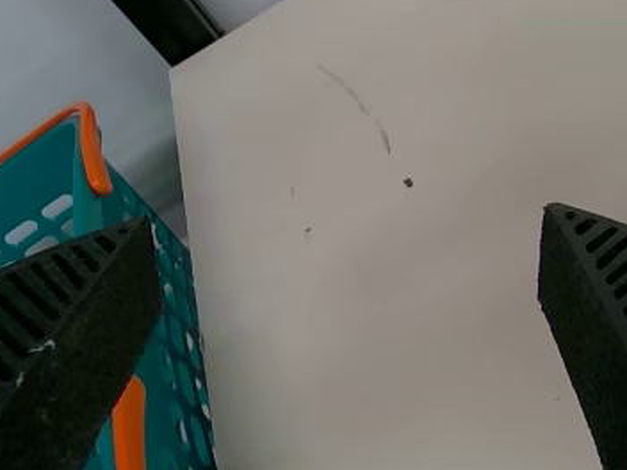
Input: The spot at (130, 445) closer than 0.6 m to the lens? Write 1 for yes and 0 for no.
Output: 1
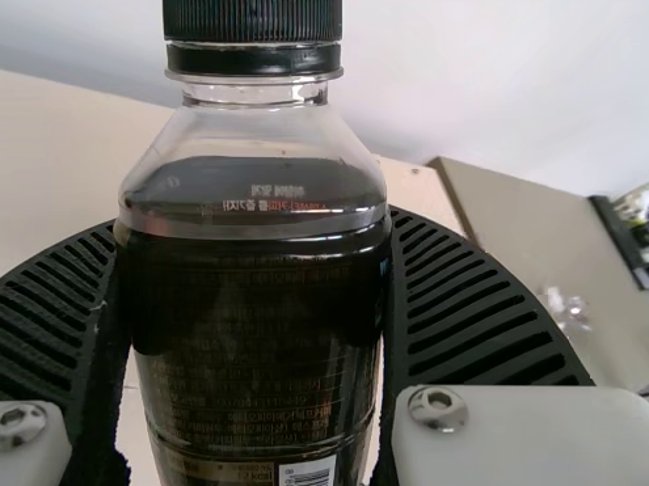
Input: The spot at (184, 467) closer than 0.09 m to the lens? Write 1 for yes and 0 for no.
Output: 0
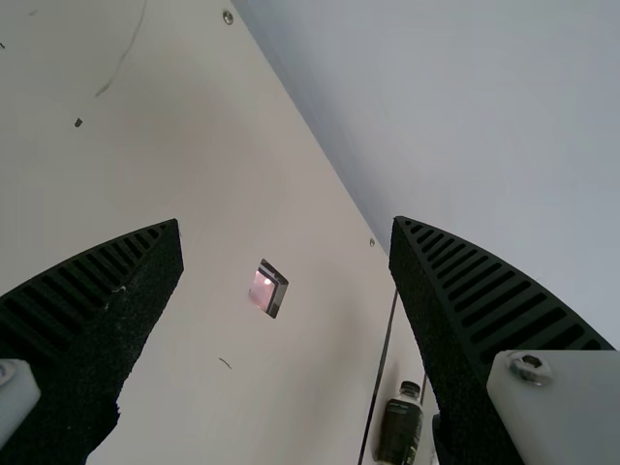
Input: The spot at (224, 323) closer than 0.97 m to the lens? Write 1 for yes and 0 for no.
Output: 1
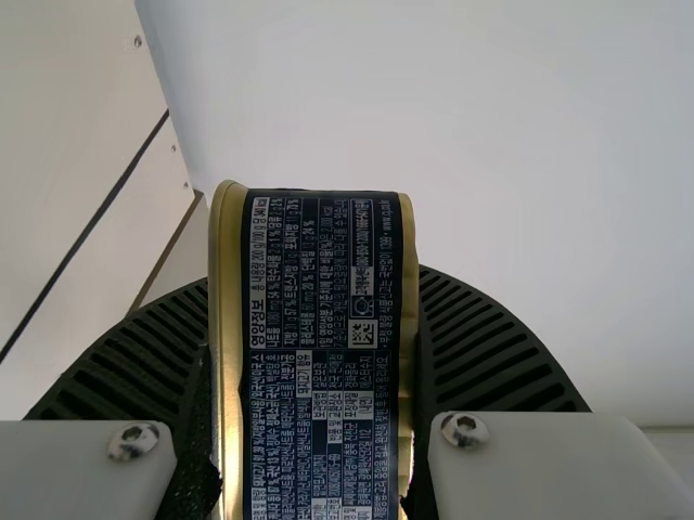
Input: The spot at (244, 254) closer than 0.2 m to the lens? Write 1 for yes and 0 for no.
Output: 1
